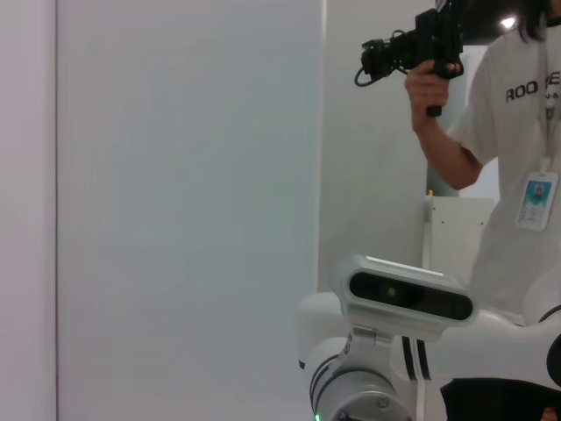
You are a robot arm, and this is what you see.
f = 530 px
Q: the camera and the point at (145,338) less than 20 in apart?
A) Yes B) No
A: B) No
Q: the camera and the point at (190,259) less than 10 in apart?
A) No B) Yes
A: A) No
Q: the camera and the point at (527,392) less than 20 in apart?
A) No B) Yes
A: A) No
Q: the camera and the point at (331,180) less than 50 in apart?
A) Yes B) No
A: B) No
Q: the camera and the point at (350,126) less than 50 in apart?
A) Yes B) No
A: B) No
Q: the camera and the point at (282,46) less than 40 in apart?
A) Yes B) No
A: A) Yes
